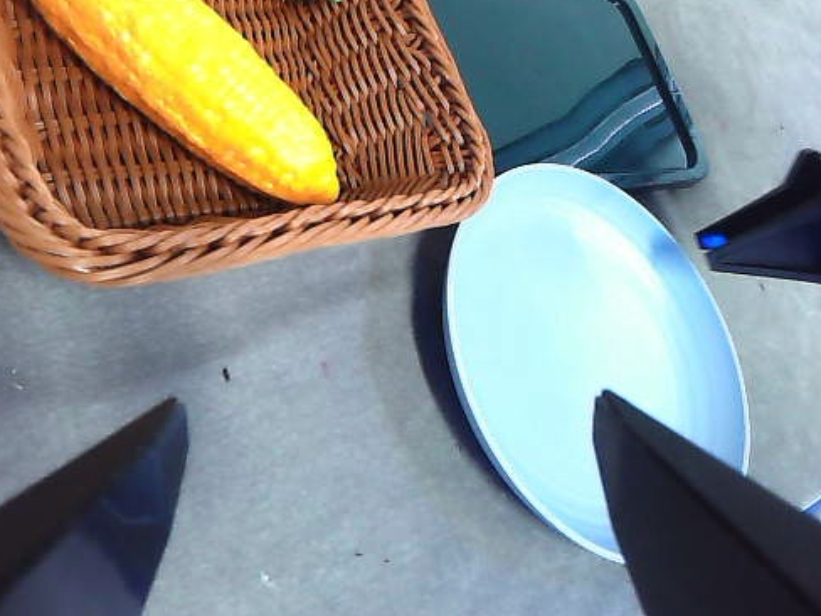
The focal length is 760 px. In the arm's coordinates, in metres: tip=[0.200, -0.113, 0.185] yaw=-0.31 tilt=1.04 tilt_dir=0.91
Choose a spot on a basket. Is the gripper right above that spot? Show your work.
Basket: at (95, 192)
Where the gripper would land: (130, 579)
Error right in the picture ~ -0.041 m
Error up in the picture ~ 0.123 m
Picture right, in the arm's axes = (cos(yaw), sin(yaw)) = (cos(-0.31), sin(-0.31)) = (0.952, -0.305)
Picture up, in the arm's axes = (-sin(yaw), cos(yaw)) = (0.305, 0.952)
Move = error right * picture right + error up * picture up = -0.041 * (0.952, -0.305) + 0.123 * (0.305, 0.952) = (-0.002, 0.130) m
Goal = tip + move = (0.200, -0.113) + (-0.002, 0.130) = (0.198, 0.017) m
Length of the move = sqrt((-0.002)**2 + 0.130**2) = 0.130 m
Lined up (within 0.02 m)? 0.130 >= 0.02, so no
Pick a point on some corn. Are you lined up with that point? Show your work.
Corn: at (138, 27)
Where the gripper would land: (130, 579)
Error right in the picture ~ -0.044 m
Error up in the picture ~ 0.167 m
Picture right, in the arm's axes = (cos(yaw), sin(yaw)) = (cos(-0.31), sin(-0.31)) = (0.952, -0.305)
Picture up, in the arm's axes = (-sin(yaw), cos(yaw)) = (0.305, 0.952)
Move = error right * picture right + error up * picture up = -0.044 * (0.952, -0.305) + 0.167 * (0.305, 0.952) = (0.009, 0.172) m
Goal = tip + move = (0.200, -0.113) + (0.009, 0.172) = (0.209, 0.059) m
Length of the move = sqrt(0.009**2 + 0.172**2) = 0.172 m
Lined up (within 0.02 m)? 0.172 >= 0.02, so no
